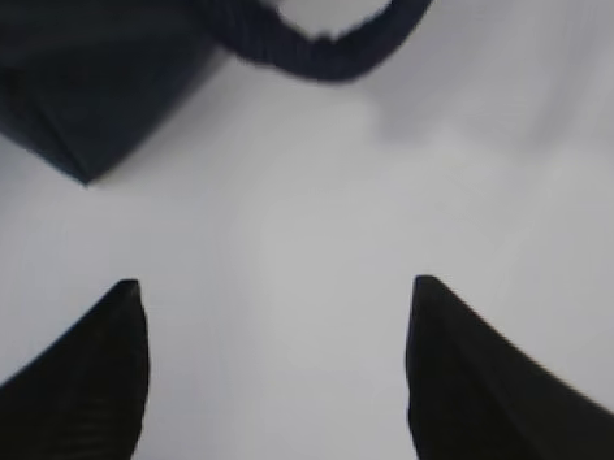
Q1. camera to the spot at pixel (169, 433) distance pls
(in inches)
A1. 11.2in

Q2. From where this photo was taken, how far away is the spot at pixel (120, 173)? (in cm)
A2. 29.0cm

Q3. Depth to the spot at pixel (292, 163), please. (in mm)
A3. 290mm

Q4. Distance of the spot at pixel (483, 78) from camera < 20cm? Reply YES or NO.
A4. NO

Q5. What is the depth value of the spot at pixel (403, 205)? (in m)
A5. 0.289m

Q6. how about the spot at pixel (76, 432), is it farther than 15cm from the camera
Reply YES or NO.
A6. NO

